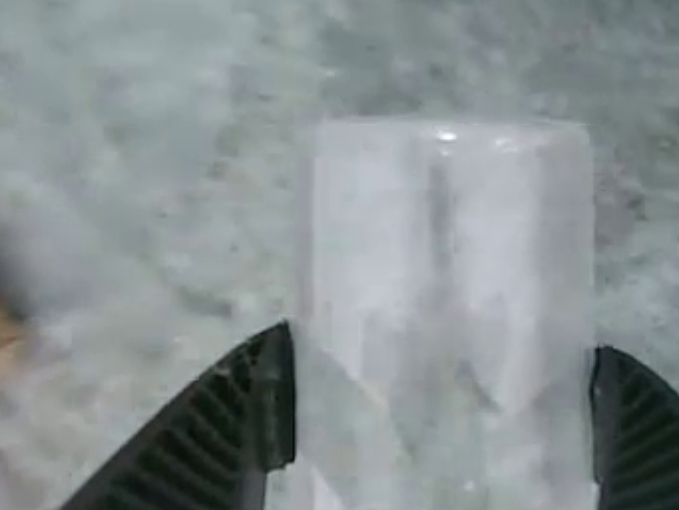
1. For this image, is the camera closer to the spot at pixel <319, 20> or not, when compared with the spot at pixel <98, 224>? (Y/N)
Y
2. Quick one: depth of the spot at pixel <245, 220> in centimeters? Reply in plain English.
Its depth is about 16.8cm.
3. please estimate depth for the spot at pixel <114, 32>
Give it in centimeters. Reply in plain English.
Maybe 16.8cm.
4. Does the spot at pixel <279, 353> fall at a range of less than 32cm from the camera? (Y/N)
Y
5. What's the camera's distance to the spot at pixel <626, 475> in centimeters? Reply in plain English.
It's roughly 10.1cm from the lens.
